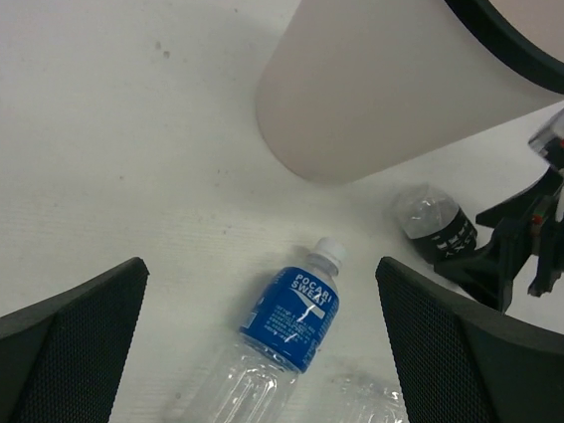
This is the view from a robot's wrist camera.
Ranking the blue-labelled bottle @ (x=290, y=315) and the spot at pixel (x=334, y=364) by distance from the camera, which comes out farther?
The spot at pixel (x=334, y=364).
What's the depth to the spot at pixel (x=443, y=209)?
~39 cm.
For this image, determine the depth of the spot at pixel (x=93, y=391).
~10 cm.
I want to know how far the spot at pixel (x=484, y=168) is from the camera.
~51 cm.
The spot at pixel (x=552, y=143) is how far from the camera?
~28 cm.
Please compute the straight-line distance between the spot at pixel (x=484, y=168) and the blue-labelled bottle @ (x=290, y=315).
~36 cm.
